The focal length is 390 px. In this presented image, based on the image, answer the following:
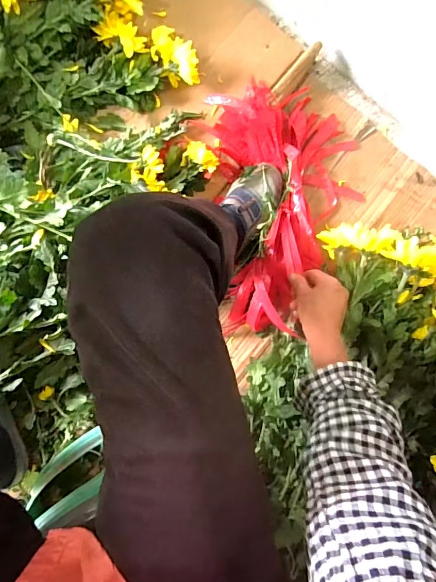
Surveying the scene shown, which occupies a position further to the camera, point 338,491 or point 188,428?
point 338,491

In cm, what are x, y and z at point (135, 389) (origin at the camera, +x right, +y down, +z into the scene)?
(-5.1, 6.0, 23.6)

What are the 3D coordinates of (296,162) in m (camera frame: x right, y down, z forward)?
(0.139, -0.229, 0.686)

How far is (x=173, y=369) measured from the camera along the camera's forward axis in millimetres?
237

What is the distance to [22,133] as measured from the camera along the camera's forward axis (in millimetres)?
659

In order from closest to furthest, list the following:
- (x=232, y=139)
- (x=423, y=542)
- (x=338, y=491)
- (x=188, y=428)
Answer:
(x=188, y=428) < (x=423, y=542) < (x=338, y=491) < (x=232, y=139)

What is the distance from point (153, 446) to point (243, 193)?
51.1cm

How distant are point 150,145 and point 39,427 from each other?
514mm

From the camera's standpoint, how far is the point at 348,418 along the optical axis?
37.8 centimetres

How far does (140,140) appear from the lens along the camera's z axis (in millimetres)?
636

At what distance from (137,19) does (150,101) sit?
14.7cm

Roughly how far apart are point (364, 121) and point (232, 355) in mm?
512

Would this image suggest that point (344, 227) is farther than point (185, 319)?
Yes

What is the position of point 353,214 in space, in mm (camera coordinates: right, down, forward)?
(258, -145, 734)

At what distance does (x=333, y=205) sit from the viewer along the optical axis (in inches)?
28.77

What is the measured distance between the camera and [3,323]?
1.867 ft

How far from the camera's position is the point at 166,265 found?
0.237m

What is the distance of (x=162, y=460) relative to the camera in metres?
0.246

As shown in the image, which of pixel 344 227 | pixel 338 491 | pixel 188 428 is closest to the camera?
pixel 188 428

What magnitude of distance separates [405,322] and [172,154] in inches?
18.63

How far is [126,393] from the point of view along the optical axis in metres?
0.238

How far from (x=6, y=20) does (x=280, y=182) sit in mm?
502

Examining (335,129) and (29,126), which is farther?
(335,129)
